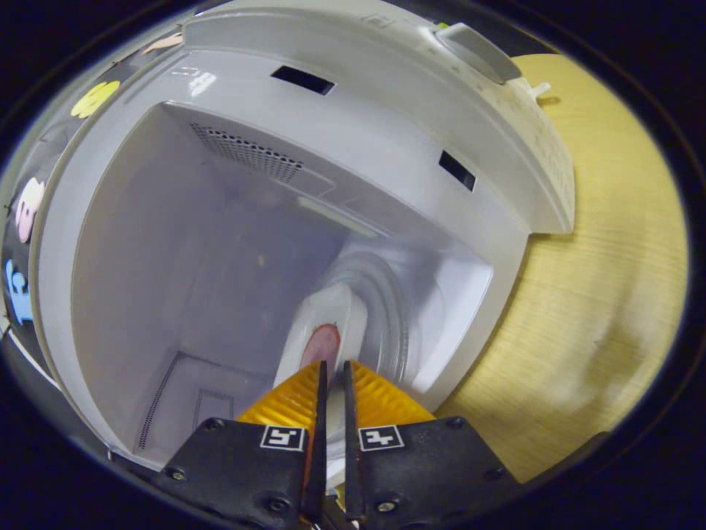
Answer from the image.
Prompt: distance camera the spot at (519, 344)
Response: Close to 0.120 m.

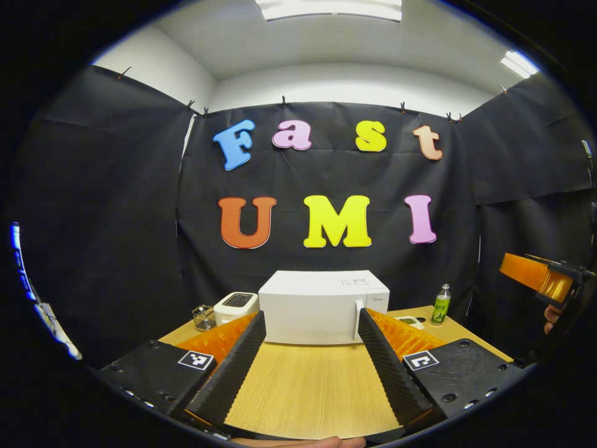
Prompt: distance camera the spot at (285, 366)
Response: Close to 0.425 m.

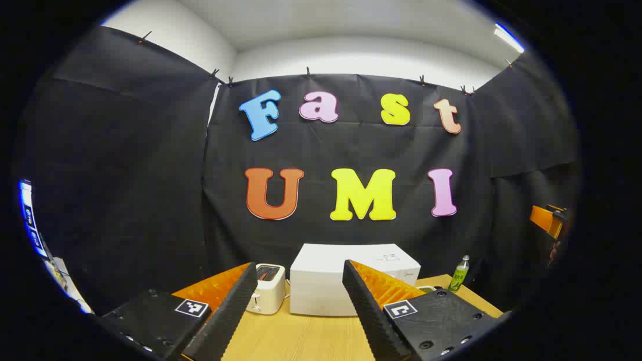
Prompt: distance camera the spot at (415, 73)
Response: Close to 1.037 m.

